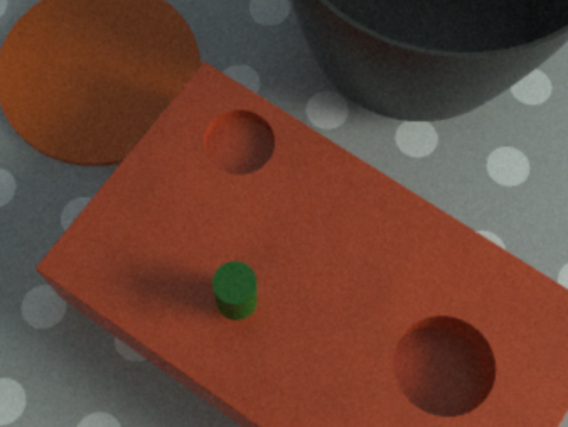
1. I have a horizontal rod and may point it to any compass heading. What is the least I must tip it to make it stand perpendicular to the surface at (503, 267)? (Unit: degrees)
90 deg.
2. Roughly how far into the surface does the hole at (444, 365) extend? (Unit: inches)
0.7 in.
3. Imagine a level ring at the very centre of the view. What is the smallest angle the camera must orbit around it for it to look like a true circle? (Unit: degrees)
21 deg.
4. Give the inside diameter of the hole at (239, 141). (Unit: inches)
1.2 in.
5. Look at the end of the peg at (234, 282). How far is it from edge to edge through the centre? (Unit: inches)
0.7 in.
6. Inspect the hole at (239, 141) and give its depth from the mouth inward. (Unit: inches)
0.3 in.
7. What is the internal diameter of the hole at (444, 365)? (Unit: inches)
1.6 in.
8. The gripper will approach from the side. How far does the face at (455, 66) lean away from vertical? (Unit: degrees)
5 deg.
